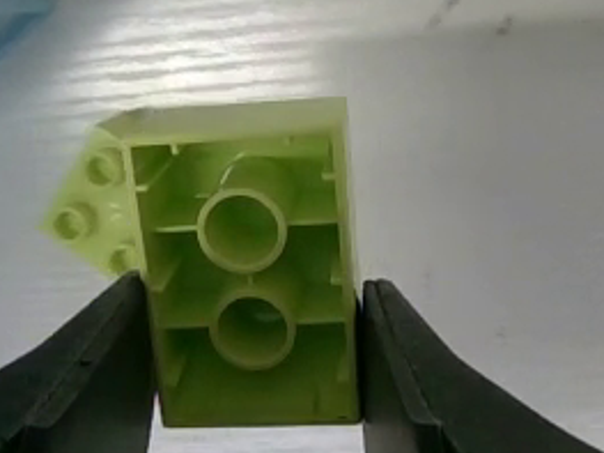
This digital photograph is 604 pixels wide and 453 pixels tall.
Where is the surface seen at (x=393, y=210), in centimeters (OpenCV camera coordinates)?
(2.2, -0.4, 22.2)

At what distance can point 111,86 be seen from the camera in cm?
22.6

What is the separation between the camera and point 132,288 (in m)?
0.135

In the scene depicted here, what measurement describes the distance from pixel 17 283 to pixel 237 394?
123 millimetres

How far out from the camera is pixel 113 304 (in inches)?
5.00

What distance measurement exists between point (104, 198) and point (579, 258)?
114 millimetres

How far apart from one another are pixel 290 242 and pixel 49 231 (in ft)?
0.318

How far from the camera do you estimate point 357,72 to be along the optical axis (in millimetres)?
215

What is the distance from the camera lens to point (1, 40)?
222 mm

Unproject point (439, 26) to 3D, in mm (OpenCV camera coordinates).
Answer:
(32, -47, 209)

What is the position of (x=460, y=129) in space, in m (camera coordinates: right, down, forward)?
(0.038, -0.023, 0.214)

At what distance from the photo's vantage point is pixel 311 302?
5.45 inches

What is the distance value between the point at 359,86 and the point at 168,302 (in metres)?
0.096

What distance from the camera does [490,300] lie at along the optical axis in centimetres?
22.4

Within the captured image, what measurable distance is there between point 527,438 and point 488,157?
0.453ft

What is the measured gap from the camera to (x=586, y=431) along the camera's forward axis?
8.99 inches

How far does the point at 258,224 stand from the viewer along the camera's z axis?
13.9 cm
